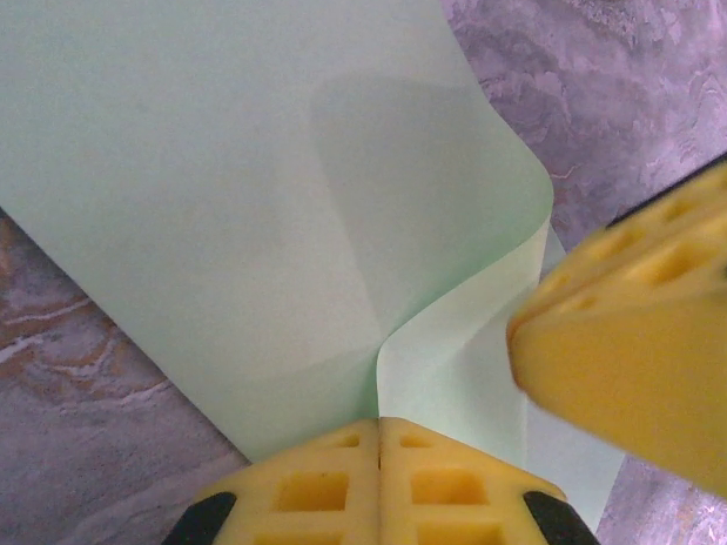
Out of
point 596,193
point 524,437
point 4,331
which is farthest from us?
point 596,193

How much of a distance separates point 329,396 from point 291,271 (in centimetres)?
2.6

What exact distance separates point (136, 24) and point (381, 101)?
0.048 meters

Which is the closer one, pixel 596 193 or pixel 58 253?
pixel 58 253

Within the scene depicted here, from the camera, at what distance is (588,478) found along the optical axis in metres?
0.140

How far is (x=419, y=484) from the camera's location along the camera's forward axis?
70 mm

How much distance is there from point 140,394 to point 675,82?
0.214 m

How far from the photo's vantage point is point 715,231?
0.072 m

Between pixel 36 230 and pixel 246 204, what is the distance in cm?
3.1

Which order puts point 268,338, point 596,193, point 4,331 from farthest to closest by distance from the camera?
point 596,193, point 268,338, point 4,331

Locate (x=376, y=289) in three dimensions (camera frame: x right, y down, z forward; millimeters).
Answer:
(3, 4, 98)

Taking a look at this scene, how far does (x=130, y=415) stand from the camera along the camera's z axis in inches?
2.81

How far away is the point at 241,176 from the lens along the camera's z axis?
0.082m

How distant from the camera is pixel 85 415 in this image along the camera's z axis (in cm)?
6.8

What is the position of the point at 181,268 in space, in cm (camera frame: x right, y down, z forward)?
(-3.0, -0.1, 7.6)

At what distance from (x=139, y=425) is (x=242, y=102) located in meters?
0.057

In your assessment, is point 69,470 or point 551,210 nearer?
point 69,470

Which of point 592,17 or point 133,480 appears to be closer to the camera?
point 133,480

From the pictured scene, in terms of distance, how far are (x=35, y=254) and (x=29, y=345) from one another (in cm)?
1.3

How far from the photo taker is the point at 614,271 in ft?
0.259

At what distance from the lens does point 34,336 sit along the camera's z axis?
0.213ft

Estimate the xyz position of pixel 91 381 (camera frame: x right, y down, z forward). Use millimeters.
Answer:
(-41, 16, 69)

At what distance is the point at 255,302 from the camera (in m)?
0.083
